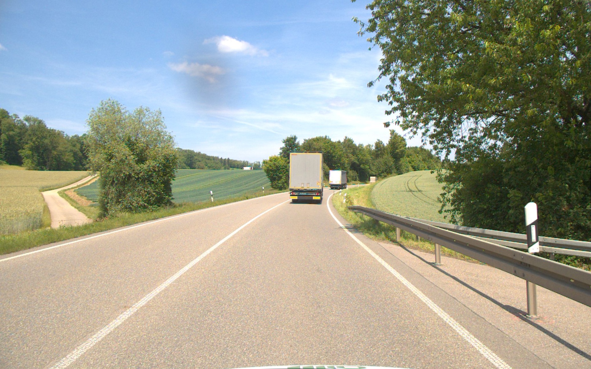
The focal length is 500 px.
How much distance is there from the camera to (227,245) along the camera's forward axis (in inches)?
488

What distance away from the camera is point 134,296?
21.8ft

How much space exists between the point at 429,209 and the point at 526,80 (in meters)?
44.3

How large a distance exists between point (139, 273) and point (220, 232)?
734 centimetres

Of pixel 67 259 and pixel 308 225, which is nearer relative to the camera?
pixel 67 259

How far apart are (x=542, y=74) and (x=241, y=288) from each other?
7.85 meters

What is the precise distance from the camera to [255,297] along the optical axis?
6.65 metres

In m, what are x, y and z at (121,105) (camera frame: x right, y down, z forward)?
(-14.36, -5.81, 39.83)

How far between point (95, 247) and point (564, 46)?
37.8 feet

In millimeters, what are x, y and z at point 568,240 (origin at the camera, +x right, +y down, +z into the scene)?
(5588, 1174, 10374)

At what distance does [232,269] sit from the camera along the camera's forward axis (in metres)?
8.83

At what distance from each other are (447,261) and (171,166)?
104 feet

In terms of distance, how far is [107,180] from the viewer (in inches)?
1477

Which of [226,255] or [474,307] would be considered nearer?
[474,307]

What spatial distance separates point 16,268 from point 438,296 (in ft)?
23.7

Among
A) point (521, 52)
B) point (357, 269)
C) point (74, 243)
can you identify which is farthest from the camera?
point (74, 243)

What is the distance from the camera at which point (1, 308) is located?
6068 mm

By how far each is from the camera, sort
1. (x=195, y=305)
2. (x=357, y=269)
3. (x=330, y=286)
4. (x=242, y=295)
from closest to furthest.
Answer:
(x=195, y=305) < (x=242, y=295) < (x=330, y=286) < (x=357, y=269)

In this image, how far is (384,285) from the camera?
761 cm

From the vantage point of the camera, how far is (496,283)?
8.01m

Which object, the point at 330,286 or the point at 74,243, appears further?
the point at 74,243

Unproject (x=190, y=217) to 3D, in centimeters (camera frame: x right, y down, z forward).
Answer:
(-496, 156, 2252)

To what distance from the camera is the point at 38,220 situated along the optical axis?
35.7m
